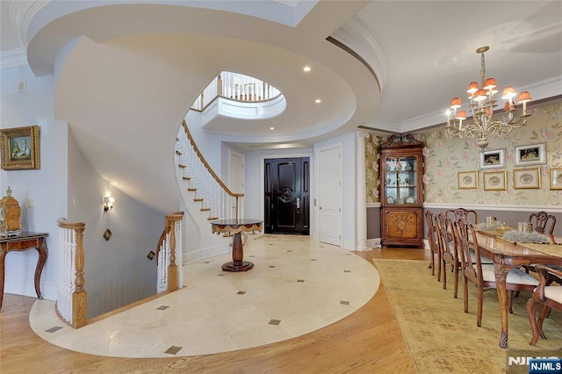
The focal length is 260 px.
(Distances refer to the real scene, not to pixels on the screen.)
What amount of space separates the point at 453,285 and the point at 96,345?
402cm

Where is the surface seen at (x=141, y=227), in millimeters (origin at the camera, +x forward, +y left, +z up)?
(4762, 2557, -750)

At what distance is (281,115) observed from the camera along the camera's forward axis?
198 inches

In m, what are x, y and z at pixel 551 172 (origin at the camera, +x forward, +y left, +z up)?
(4.08, -4.26, 0.23)

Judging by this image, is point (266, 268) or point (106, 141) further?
point (266, 268)

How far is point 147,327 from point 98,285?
2.22 metres

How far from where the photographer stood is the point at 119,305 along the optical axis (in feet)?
14.3

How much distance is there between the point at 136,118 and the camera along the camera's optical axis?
10.6 ft

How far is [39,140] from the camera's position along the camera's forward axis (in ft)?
10.6

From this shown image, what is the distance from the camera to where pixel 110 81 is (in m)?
2.75

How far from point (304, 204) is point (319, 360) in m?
5.59

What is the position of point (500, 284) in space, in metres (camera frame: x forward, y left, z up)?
(2.16, -1.82, -0.81)

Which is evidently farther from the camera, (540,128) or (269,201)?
(269,201)

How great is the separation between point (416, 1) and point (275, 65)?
152 centimetres

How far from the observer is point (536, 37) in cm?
265

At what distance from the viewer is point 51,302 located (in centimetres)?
303

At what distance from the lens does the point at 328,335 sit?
7.48 feet

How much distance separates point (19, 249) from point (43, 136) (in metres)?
1.37

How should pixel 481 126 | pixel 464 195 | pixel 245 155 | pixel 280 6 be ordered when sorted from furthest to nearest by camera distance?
pixel 245 155 > pixel 464 195 > pixel 481 126 > pixel 280 6

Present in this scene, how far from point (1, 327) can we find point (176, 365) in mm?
1978

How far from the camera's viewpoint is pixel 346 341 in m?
2.20

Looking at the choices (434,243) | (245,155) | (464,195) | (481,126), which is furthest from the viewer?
(245,155)
